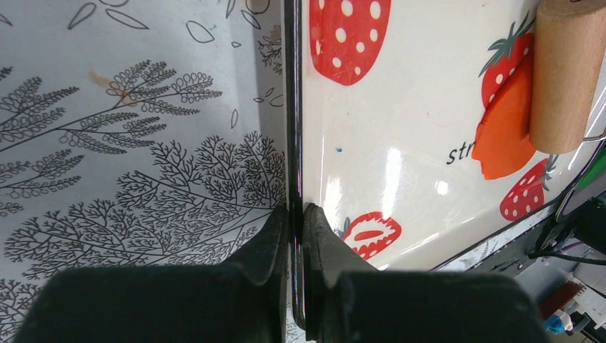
<question>Working right-to-left across the frame, which of the wooden roller located at (571, 19) and the printed strawberry located at (348, 21) gets handled last, the wooden roller located at (571, 19) or the printed strawberry located at (348, 21)?</question>
<answer>The printed strawberry.</answer>
<question>Which side of the wooden roller located at (571, 19), left or right in the camera view, faces away from the printed strawberry located at (348, 21)?</question>
<answer>Right.</answer>
